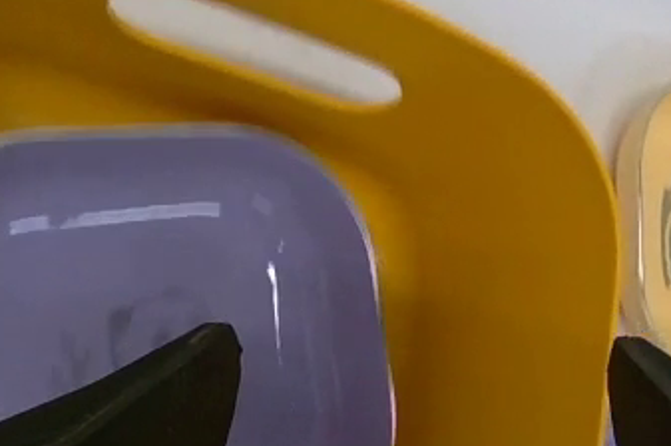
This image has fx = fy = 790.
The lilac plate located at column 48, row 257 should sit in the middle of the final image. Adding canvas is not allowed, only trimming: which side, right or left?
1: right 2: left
1
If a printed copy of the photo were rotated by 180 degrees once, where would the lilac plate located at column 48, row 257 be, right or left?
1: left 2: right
2
